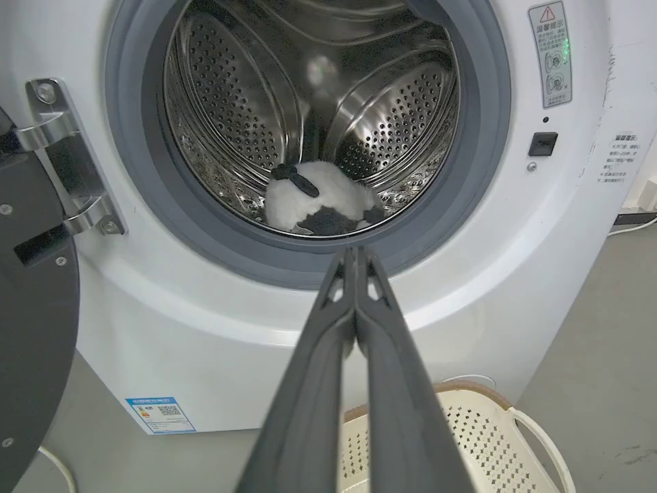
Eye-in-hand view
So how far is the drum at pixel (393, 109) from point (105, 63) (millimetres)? 519mm
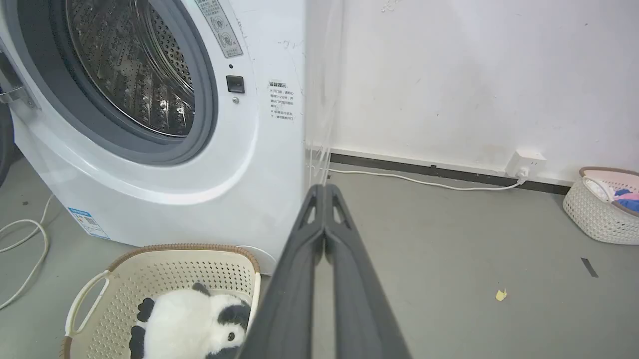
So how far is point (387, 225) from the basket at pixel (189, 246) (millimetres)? 551mm
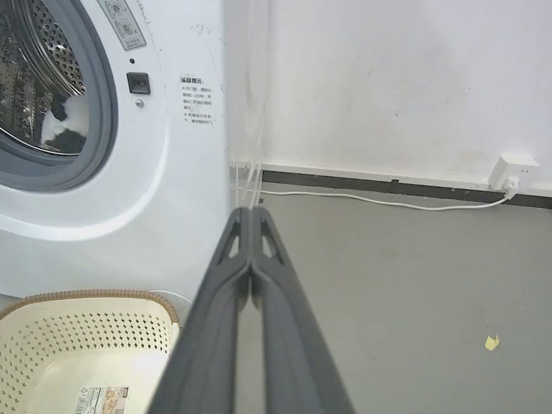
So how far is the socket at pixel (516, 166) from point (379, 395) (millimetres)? 710mm
